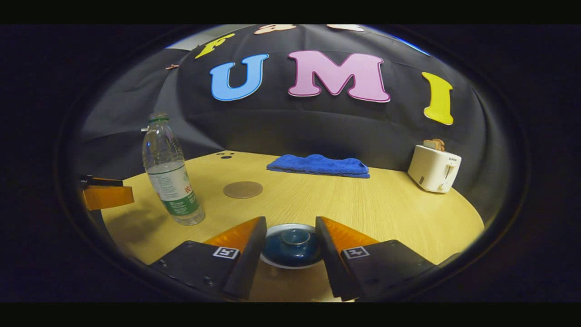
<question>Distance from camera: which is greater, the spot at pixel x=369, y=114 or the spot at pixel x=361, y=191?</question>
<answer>the spot at pixel x=369, y=114</answer>
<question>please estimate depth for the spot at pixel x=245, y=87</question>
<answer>50.0 cm</answer>
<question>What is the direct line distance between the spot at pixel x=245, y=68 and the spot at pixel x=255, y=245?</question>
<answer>68.2 cm</answer>
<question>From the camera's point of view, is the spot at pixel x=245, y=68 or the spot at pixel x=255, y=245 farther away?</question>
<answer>the spot at pixel x=245, y=68</answer>
